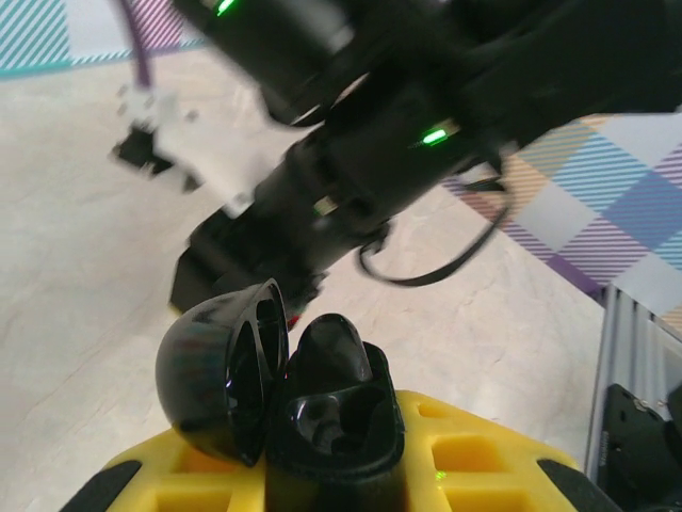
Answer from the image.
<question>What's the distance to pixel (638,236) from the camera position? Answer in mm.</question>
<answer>600 millimetres</answer>
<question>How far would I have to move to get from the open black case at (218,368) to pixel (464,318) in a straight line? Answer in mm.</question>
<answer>453 millimetres</answer>
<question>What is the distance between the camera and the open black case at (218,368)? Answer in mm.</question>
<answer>55 millimetres</answer>
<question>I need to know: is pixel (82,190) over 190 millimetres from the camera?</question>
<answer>yes</answer>
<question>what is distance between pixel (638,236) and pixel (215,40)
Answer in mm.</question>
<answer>665 millimetres</answer>
